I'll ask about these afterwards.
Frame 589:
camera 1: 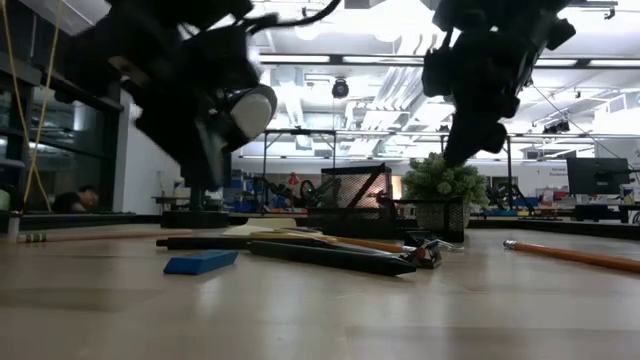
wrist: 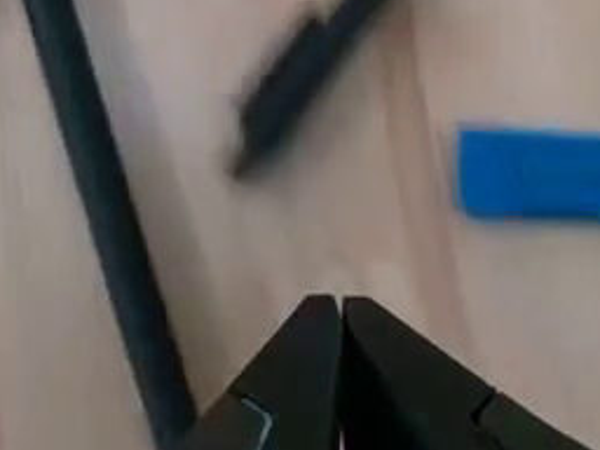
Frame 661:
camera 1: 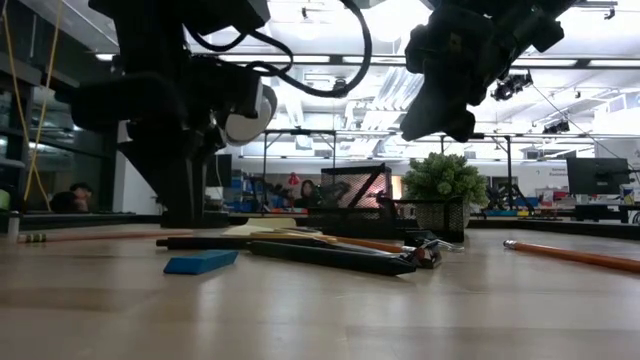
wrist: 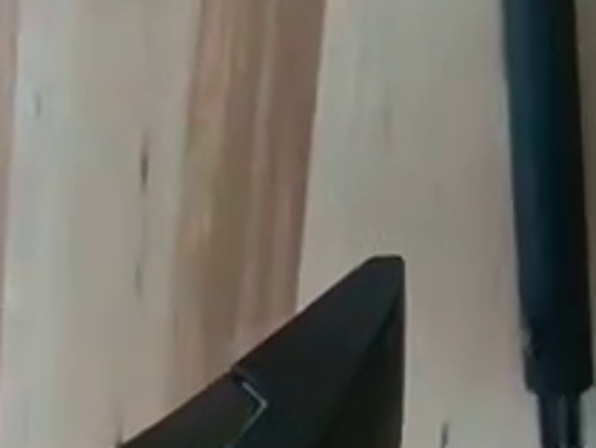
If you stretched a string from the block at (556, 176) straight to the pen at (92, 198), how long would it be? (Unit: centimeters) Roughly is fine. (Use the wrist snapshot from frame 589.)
Around 10 cm
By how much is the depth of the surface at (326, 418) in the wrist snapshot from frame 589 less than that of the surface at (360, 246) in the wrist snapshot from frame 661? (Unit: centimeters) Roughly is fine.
6 cm
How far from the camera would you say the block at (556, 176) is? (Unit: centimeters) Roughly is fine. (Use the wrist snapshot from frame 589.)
Around 17 cm
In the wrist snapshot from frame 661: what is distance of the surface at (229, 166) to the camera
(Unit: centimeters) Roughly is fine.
Around 13 cm
